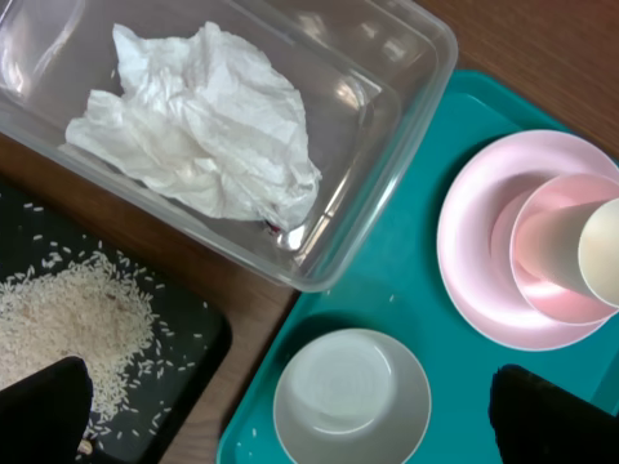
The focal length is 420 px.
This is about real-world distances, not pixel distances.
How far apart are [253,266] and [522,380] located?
18.5 centimetres

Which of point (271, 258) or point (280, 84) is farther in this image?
point (271, 258)

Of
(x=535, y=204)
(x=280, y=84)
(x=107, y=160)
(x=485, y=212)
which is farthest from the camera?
(x=485, y=212)

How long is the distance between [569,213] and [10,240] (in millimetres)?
425

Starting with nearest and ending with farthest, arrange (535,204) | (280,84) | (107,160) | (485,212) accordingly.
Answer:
(107,160), (280,84), (535,204), (485,212)

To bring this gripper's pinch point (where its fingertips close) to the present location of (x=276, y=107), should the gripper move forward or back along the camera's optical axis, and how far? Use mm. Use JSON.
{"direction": "forward", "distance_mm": 203}

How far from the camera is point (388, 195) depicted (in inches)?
10.10

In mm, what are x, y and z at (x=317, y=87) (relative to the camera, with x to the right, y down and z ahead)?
(7, -120, 348)

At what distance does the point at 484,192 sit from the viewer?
36.6cm

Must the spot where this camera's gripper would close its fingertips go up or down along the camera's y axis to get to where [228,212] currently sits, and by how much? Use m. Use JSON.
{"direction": "up", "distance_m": 0.048}

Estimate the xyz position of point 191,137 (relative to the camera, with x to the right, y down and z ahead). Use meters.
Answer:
(-0.083, -0.066, 0.289)

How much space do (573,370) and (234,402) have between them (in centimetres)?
31.1

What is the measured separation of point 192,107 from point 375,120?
0.151 meters

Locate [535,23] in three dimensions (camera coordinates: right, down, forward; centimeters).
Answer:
(20.3, -18.7, 38.1)

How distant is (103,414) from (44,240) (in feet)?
0.486

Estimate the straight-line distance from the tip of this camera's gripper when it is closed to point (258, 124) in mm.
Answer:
228

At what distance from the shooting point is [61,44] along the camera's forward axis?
0.319 metres

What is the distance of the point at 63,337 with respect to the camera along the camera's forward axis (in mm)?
325

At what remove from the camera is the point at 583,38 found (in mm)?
388

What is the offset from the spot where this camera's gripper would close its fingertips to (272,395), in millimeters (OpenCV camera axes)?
(-27, 104, 258)

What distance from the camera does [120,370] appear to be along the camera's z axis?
332 mm

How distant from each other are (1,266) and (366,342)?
301 millimetres

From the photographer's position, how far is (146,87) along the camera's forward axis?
0.989ft

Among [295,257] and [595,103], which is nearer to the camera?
[295,257]

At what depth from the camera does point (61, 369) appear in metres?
0.082

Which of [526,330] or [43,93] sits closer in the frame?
[43,93]

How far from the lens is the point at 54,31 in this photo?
317mm
